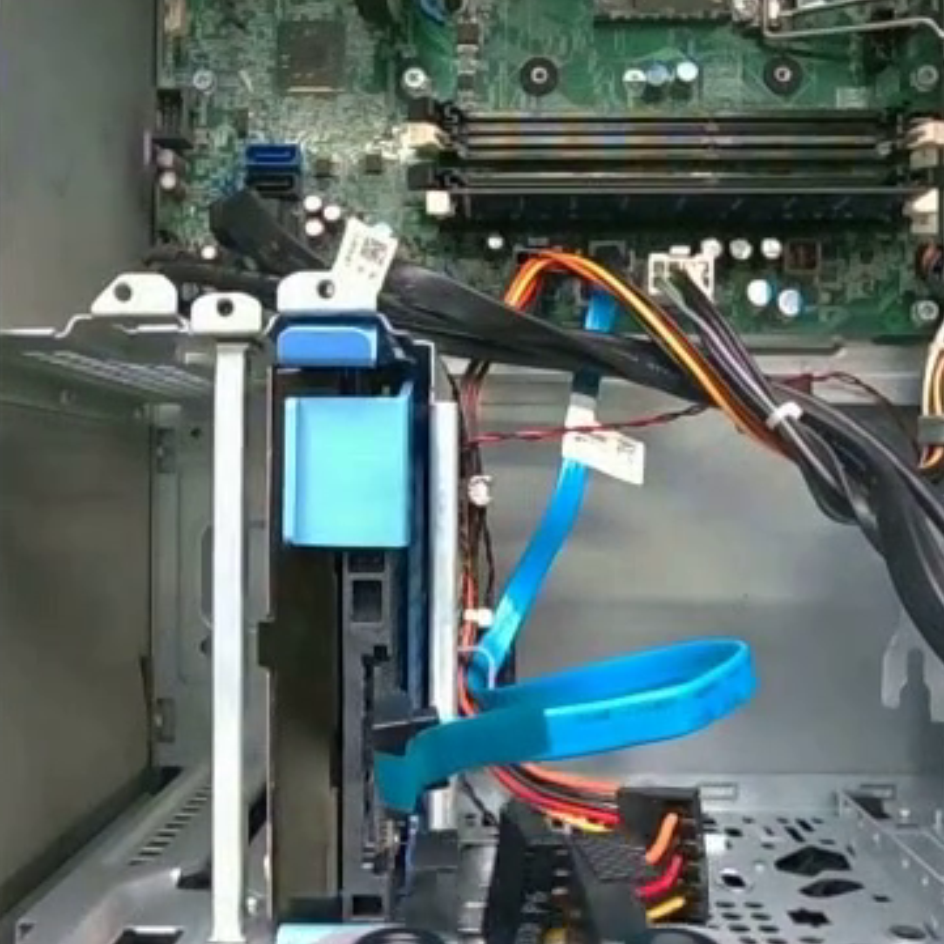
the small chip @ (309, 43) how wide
Maybe 2.0cm.
